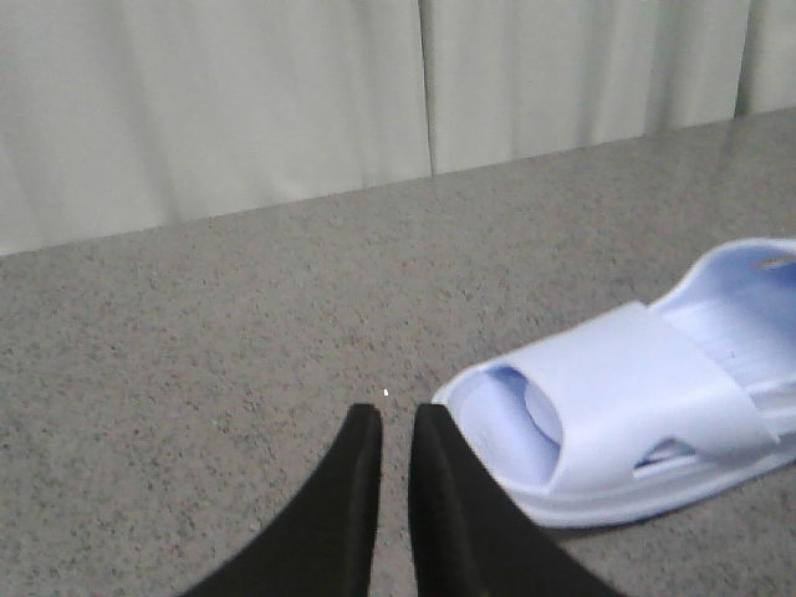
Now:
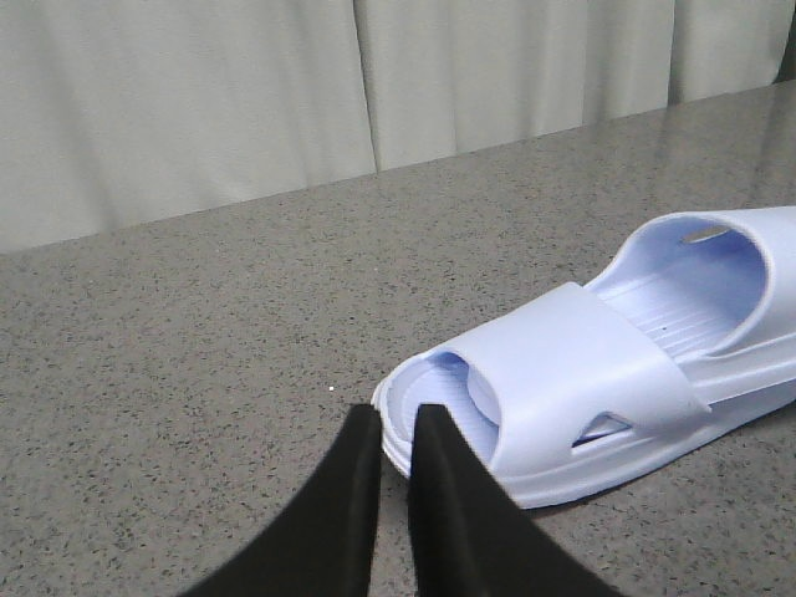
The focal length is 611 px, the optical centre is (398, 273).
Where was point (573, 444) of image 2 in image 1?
[636, 466]
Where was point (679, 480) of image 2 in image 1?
[741, 507]
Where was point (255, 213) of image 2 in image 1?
[312, 212]
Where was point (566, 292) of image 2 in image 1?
[630, 313]
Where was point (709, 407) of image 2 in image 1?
[778, 437]
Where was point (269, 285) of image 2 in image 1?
[325, 285]
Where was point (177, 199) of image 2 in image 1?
[237, 196]
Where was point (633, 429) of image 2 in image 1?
[696, 454]
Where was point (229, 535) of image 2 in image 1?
hidden
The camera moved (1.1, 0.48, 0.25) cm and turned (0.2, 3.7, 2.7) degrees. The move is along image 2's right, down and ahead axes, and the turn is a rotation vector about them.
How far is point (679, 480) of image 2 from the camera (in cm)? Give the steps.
Match in image 1: (741, 507)
Lens distortion: small
Corrected for the turn = (741, 507) rotated by (-0.2, -3.7, -2.7) degrees = (701, 487)
Shift in x = 701 - 679 = 22 px
Pixels from centre = 701 - 398 = 303 px
Depth = (focal length * move right - pixels from centre * move ahead) / shift = (611 * 1.1 - 303 * 0.25) / 22 = (672.1 - 75.75) / 22 = 596.35 / 22 = 27.1 cm
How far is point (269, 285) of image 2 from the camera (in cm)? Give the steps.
Match in image 1: (325, 285)
Lens distortion: small
Corrected for the turn = (325, 285) rotated by (-0.2, -3.7, -2.7) degrees = (285, 292)
Shift in x = 285 - 269 = 16 px
Pixels from centre = 285 - 398 = -113 px
Depth = (focal length * move right - pixels from centre * move ahead) / shift = (611 * 1.1 - (-113) * 0.25) / 16 = (672.1 - (-28.25)) / 16 = 700.35 / 16 = 43.8 cm
